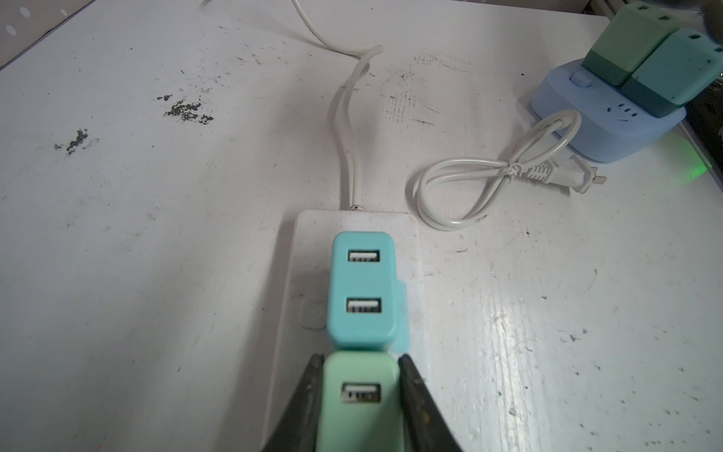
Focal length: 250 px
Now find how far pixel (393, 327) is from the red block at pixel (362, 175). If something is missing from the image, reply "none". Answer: none
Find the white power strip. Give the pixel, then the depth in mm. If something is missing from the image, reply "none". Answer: (415, 274), 146mm
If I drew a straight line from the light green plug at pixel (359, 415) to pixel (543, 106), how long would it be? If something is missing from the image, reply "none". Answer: 289mm
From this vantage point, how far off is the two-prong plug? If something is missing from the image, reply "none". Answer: 199mm
